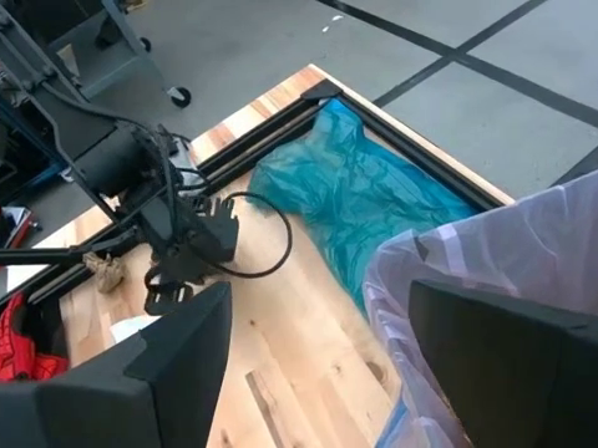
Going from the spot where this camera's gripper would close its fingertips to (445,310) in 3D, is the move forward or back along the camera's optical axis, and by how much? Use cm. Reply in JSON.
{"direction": "back", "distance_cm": 2.2}

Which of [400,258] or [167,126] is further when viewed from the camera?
[167,126]

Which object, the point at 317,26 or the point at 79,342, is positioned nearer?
the point at 79,342

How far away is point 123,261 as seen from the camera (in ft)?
2.29

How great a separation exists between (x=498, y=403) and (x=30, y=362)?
0.65m

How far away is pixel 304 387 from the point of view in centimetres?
46.5

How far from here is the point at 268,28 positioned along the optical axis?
9.117 ft

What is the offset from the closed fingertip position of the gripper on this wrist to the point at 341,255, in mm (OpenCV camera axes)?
(50, 23, 425)

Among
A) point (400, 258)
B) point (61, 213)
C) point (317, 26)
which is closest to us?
point (400, 258)

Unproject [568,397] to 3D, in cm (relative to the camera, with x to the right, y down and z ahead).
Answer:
(3.7, 2.4, 5.6)

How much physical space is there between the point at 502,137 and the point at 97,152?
5.134 ft

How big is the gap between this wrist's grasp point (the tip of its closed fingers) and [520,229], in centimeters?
19.4

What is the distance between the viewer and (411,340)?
0.791 feet

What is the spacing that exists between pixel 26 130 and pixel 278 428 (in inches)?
95.17

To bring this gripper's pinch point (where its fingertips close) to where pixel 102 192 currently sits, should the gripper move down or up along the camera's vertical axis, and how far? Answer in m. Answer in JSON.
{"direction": "up", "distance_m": 0.050}

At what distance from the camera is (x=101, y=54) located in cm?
250.2

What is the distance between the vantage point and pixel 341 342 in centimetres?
48.2

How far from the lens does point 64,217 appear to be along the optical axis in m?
2.20

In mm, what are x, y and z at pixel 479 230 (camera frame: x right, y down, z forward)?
(110, 4, 252)

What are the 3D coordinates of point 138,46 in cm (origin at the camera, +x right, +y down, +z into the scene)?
(-91.8, -101.6, 226.0)

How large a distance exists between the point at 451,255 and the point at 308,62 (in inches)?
90.50

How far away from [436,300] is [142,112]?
2.84 metres

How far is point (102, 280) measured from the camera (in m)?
0.65

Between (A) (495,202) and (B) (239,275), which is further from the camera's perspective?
(B) (239,275)

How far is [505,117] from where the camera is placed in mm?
1627

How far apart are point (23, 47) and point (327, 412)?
19.13 inches

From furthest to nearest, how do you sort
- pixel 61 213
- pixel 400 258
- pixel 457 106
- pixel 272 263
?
pixel 61 213
pixel 457 106
pixel 272 263
pixel 400 258
